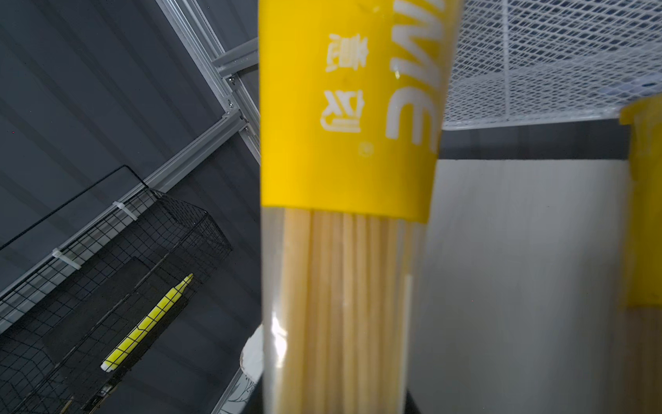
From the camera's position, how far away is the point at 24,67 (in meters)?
0.333

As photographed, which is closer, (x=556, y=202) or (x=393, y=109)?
(x=393, y=109)

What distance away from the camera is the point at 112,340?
0.322 m

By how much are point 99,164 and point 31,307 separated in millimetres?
194

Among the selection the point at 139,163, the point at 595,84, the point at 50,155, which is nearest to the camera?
the point at 595,84

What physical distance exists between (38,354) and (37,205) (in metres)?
0.187

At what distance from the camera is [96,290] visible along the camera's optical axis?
39.6 cm

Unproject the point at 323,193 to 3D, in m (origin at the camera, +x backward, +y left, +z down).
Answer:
(-0.053, 0.002, -0.003)

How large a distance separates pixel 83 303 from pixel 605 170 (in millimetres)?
585

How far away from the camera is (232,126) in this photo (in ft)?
1.803

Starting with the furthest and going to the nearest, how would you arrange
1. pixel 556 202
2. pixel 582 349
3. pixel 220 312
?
pixel 220 312, pixel 556 202, pixel 582 349

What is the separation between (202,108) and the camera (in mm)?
516

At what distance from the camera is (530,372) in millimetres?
110

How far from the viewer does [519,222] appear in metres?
0.156

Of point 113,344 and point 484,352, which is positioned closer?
point 484,352

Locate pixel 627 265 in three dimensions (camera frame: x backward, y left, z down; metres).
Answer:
(-0.121, -0.135, 0.025)

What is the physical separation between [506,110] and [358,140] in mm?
215

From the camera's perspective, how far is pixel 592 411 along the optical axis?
0.318ft

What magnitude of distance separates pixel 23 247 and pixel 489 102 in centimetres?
56.4

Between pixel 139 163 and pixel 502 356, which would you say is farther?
pixel 139 163

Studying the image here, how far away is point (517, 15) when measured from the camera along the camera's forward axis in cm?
16.8

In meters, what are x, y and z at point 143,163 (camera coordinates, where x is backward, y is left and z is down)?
(-0.446, 0.318, -0.069)

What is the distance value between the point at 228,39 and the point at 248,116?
0.455 ft
